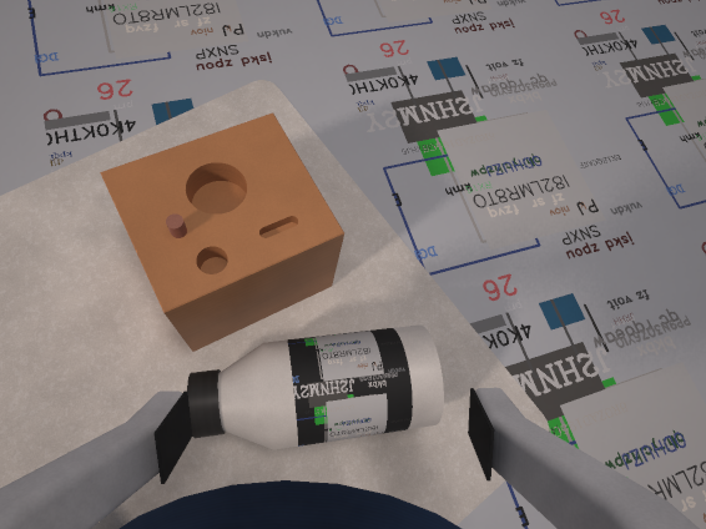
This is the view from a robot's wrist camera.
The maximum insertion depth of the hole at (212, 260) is 11 mm.
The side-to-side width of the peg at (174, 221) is 7 mm.
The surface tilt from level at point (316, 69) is 0 degrees.
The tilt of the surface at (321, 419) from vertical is 48 degrees.
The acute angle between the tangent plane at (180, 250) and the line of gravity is 90 degrees.
